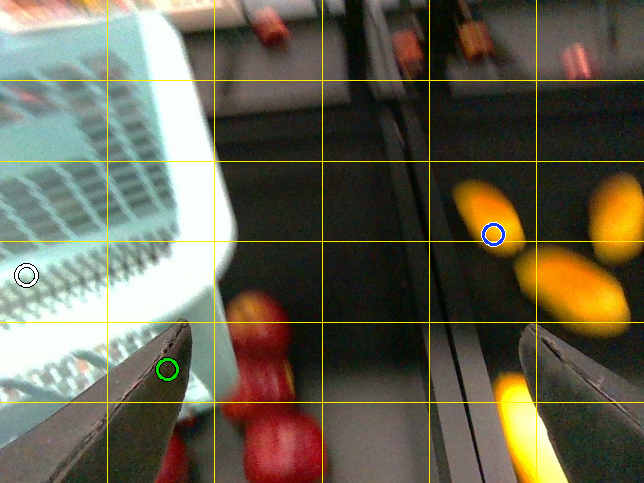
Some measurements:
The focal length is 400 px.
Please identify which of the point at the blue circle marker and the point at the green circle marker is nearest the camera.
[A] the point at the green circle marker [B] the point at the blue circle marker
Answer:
A
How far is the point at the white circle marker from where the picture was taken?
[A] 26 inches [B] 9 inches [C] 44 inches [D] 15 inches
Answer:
D
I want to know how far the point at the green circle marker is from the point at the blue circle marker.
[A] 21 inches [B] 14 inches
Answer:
A
